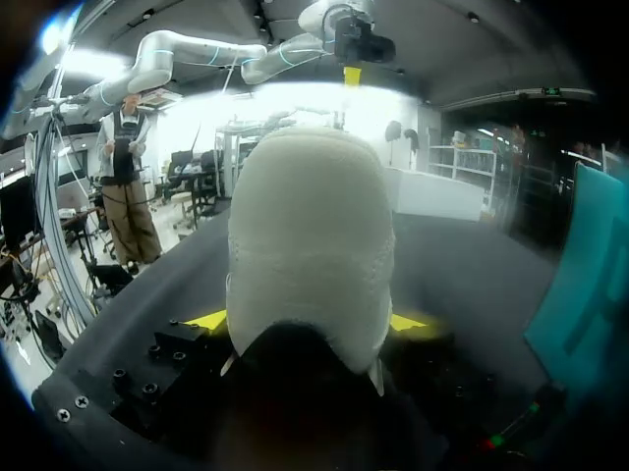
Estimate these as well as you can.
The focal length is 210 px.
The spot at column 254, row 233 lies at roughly 6.2 centimetres from the camera.
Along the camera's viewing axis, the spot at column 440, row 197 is 43.4 centimetres out.
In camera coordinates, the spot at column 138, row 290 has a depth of 15.6 centimetres.
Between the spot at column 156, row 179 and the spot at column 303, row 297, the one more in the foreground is the spot at column 303, row 297.
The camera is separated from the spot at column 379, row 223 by 6.3 centimetres.
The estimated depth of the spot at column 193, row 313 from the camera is 14.3 centimetres.
